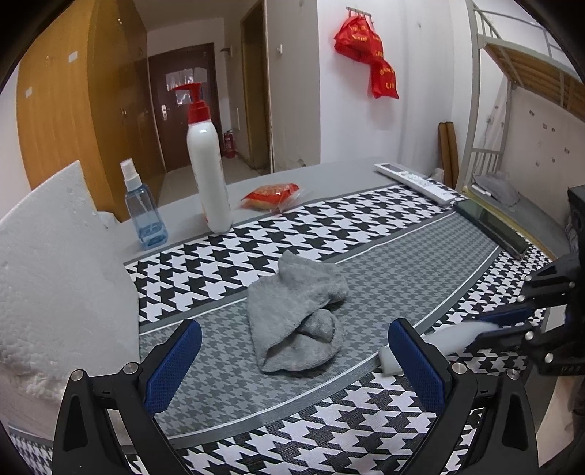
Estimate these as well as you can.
Prompt: Say which is nearer to the lens: the point at (429, 144) or the point at (432, 273). Format: JSON
Response: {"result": "point at (432, 273)"}

Prompt: How far is the point at (298, 120) from where the picture was taken, in m? Format: JSON
Response: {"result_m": 1.36}

Prompt: Say how far the point at (297, 319) is from the point at (429, 144). Use m. Format: JSON
Response: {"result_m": 2.19}

Prompt: Tell me how far into the scene the point at (247, 339) sits, measured from the camera. Use m. Format: JSON
Response: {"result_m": 0.17}

Prompt: Distance from the point at (162, 173) to the point at (296, 149), in m? Format: JSON
Response: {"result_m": 2.27}

Prompt: Report the depth difference of the point at (296, 149) with respect to the point at (297, 319). Use m. Format: JSON
Response: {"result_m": 1.38}

